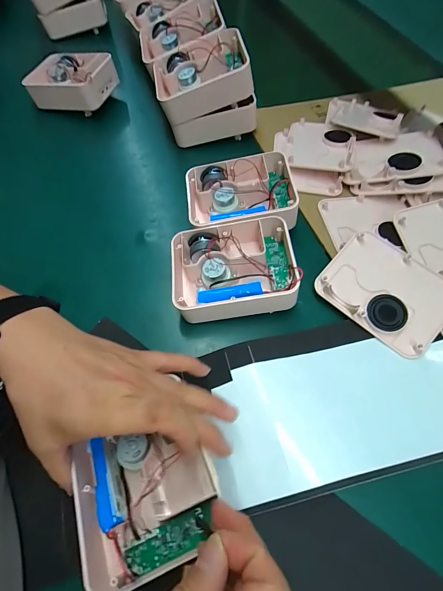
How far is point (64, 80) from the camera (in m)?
0.485
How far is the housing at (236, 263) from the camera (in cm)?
33.4
